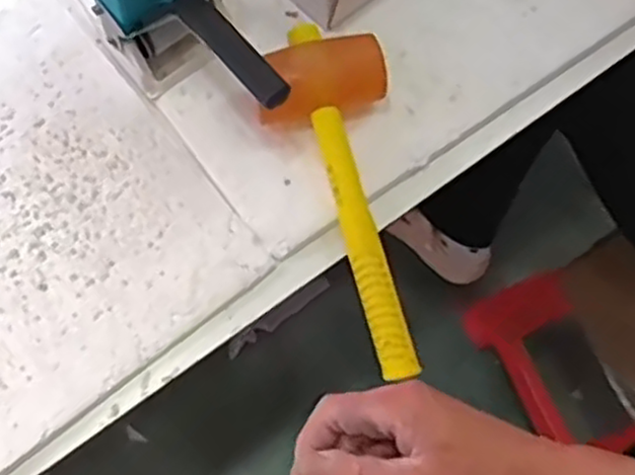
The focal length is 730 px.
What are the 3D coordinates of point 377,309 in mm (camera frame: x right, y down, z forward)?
(47, 58, 642)

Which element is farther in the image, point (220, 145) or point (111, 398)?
point (220, 145)

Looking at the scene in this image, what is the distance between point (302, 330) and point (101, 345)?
0.94 meters

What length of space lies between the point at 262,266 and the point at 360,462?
247 mm

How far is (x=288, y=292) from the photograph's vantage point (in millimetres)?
662

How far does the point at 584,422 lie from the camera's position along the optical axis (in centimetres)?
149.9

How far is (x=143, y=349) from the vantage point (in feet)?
2.02

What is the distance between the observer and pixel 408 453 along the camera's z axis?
44.1 cm

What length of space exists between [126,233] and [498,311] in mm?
856

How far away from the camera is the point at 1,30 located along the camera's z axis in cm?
71.4

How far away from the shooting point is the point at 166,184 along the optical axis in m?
0.67

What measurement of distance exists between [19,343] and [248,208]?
0.755 feet

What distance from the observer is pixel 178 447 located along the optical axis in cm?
147.8

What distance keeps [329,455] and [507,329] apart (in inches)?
37.57

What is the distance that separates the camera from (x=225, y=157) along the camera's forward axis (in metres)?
0.68

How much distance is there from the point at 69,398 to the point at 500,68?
50.5 centimetres

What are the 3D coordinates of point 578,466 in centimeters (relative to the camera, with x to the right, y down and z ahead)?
(13.4, 11.8, 43.0)

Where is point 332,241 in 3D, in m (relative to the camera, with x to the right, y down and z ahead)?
(0.011, 0.002, 0.671)

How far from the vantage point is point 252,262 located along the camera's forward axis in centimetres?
65.1

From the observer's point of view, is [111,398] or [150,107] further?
[150,107]
